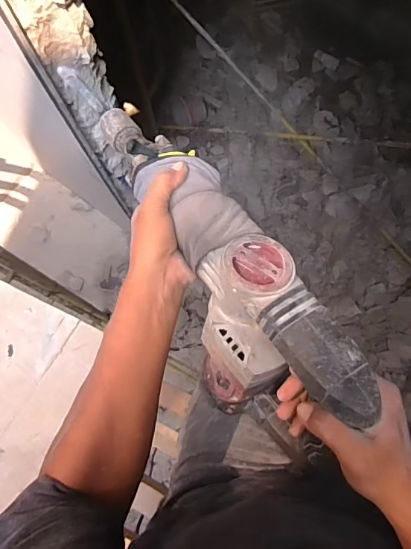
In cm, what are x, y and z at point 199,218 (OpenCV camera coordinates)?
(-0.6, -5.7, 42.2)

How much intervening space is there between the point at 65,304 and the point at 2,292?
80.0 cm

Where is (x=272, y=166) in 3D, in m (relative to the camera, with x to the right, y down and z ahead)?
(0.467, -0.747, 2.862)

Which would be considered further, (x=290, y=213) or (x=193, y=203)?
(x=290, y=213)

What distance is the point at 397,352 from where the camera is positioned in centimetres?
237.0

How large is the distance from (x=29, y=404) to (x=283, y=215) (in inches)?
85.42

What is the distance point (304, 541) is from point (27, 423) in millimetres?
509

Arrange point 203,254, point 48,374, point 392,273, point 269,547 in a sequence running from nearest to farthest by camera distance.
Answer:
point 269,547
point 203,254
point 48,374
point 392,273

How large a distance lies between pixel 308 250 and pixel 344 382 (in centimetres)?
232.4

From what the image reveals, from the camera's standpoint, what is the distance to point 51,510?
34.6cm

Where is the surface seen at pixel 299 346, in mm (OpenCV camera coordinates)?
(80, 60, 362)

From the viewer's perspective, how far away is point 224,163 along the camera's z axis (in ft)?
8.979

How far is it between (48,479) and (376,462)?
276mm

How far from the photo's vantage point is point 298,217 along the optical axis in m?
2.651

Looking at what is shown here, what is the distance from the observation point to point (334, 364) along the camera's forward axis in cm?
35.6

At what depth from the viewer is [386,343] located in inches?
94.24

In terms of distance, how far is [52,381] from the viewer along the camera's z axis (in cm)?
72.5

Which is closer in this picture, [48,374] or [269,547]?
[269,547]

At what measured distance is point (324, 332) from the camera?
0.372m

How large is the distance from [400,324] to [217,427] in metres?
2.145

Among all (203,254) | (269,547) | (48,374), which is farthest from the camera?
(48,374)

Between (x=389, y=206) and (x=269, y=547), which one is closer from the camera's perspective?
(x=269, y=547)

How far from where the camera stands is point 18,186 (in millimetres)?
2619
